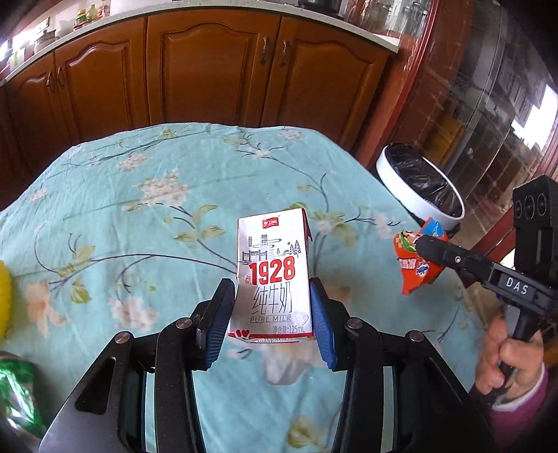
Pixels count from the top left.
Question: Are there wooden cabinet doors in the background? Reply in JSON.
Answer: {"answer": "yes"}

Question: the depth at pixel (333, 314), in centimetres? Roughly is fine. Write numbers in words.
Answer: Eight centimetres

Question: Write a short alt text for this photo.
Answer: A black gripper holds a red and white package over a table with a floral cloth, while a hand-held grabber grips a crumpled wrapper near a lined bin.

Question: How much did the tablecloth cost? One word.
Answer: Unknown

